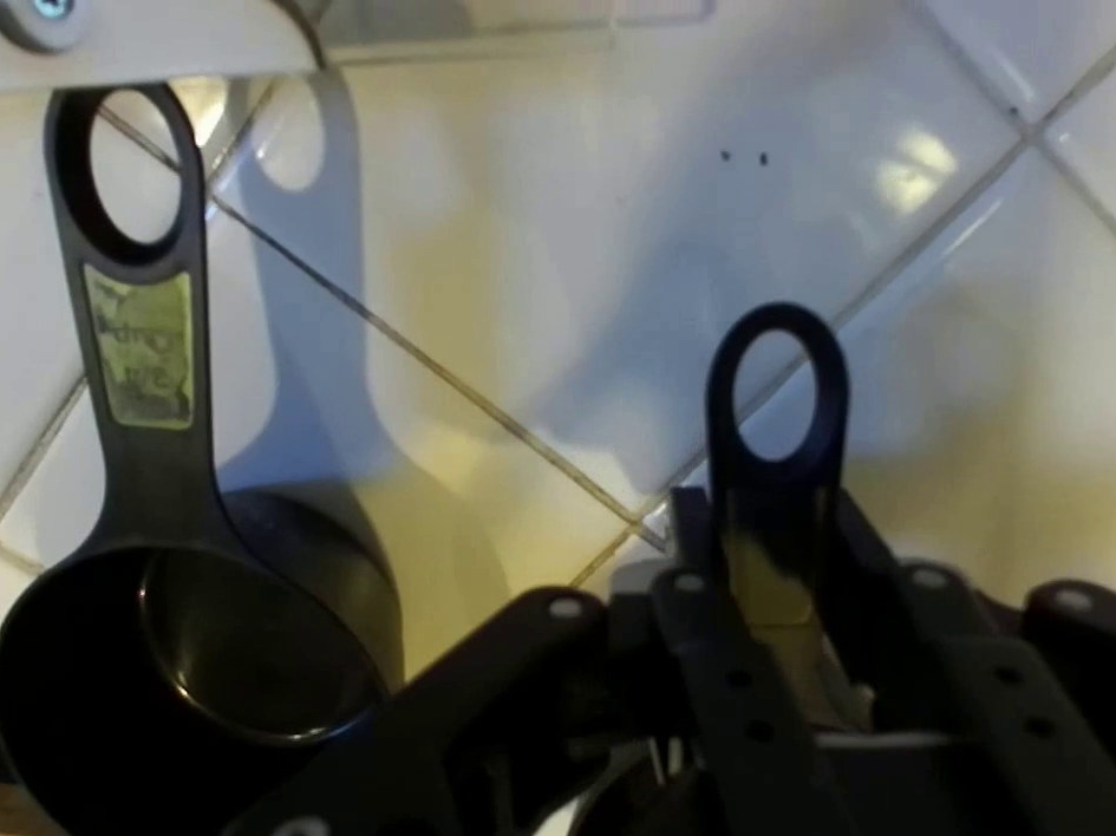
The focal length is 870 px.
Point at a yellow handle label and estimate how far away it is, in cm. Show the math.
Location: (144, 314)
Edges: (137, 286), (142, 427)
Size in pixels = √((142 − 137)² + (427 − 286)²) = 141 px
Physical size ≈ 2.3 cm
Depth = focal length × physical size / size in pixels = 870 × 2.3 / 141 = 14.2 cm
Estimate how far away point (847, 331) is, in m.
0.169
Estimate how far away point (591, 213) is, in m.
0.158
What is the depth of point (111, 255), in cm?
13.0
